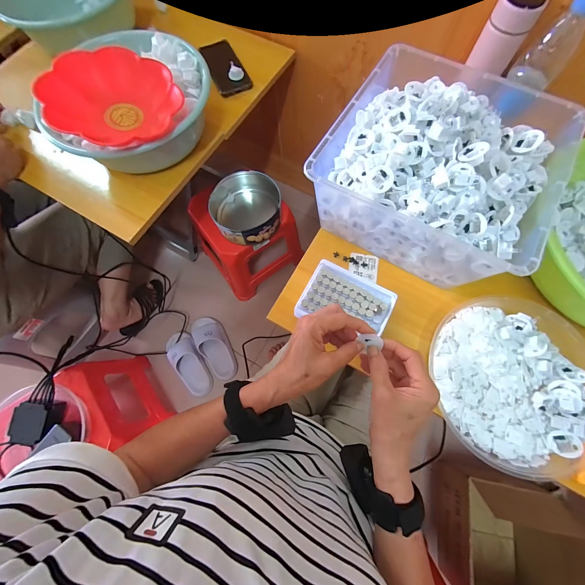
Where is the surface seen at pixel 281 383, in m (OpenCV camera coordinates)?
(-0.012, 0.095, 0.276)

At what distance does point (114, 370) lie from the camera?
74.6cm

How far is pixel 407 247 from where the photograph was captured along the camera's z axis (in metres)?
0.381

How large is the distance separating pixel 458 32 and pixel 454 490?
1.022 metres

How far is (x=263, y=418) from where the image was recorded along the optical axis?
304 mm

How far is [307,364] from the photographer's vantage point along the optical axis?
0.274 m

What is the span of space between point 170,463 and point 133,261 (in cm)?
76.4

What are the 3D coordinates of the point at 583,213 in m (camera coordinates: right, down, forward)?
(0.453, -0.123, 0.409)

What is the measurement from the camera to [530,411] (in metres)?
0.369

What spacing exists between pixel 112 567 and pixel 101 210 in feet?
1.920

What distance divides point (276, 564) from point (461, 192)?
41.1cm

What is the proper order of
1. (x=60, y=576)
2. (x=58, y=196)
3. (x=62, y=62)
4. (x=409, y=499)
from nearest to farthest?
1. (x=60, y=576)
2. (x=409, y=499)
3. (x=62, y=62)
4. (x=58, y=196)

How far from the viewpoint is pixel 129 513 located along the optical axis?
0.178 meters

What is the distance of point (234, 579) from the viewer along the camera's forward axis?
0.158m

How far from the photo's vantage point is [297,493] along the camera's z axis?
0.843 ft

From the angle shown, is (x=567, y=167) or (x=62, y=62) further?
(x=62, y=62)

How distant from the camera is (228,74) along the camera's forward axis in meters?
0.594

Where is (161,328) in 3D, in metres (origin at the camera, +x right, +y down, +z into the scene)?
(-0.481, 0.132, 0.968)

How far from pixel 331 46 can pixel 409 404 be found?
29.15 inches

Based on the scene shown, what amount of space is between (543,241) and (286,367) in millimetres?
326

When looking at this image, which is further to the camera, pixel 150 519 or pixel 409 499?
pixel 409 499

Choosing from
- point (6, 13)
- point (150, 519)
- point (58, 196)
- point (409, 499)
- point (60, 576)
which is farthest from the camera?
point (6, 13)
